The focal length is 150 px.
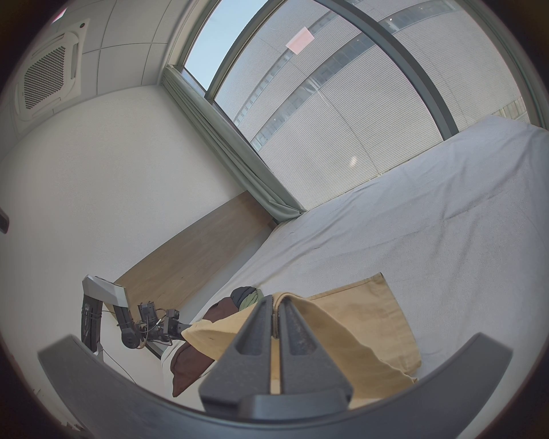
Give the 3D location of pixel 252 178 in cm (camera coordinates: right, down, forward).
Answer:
(-18.6, -36.3, 126.2)

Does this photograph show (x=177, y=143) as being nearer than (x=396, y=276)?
No

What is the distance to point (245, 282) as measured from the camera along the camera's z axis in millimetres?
750

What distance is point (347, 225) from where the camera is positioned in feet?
1.982

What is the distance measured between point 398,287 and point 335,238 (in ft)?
1.151

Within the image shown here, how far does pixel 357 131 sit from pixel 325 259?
2.987 feet

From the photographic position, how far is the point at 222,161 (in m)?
1.346

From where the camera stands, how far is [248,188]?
1.305 m

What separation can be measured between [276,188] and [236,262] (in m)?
0.697

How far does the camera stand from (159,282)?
728mm

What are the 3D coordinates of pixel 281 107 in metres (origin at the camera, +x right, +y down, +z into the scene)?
(0.059, -0.904, 1.017)

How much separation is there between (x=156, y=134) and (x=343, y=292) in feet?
5.712

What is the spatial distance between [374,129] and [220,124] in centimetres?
124.0

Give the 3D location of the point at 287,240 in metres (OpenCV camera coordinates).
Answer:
(0.087, 0.126, 0.918)

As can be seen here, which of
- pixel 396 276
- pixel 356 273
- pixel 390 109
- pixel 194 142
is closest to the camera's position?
pixel 396 276

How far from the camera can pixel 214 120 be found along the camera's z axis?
114.3 cm

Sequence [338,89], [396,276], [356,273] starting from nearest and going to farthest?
[396,276]
[356,273]
[338,89]

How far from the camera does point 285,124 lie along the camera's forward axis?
42.22 inches

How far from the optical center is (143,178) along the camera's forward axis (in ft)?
2.920

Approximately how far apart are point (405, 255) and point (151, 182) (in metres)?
1.462

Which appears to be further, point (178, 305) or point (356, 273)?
point (178, 305)

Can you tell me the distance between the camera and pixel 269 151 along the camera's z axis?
1.260 metres
